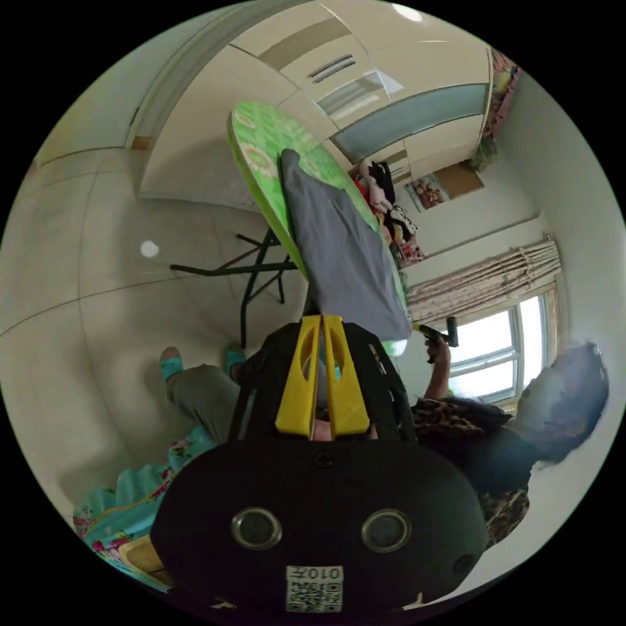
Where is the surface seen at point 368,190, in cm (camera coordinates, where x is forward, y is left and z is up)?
(139.5, -48.7, 119.5)

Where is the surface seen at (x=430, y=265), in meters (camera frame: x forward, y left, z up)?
(2.200, -1.616, 0.760)

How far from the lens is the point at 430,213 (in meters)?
2.079

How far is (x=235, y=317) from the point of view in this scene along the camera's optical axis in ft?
3.833

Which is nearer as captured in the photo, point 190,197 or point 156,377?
point 156,377

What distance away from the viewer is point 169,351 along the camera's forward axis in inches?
28.92

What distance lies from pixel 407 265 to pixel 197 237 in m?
2.507

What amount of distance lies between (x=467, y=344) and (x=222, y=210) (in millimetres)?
3801

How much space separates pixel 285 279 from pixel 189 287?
91.5cm

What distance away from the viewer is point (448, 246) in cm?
206.2

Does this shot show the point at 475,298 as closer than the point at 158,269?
No

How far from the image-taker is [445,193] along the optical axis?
1.848m

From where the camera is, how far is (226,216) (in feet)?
4.153

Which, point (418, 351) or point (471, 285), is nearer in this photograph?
point (471, 285)

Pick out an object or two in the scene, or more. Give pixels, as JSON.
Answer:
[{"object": "round green flowered table", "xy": [261, 153]}, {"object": "gray short sleeve shirt", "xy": [339, 254]}]

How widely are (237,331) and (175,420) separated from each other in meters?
0.673

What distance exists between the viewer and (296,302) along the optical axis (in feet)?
5.705

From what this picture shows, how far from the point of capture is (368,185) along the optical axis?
1.366 metres
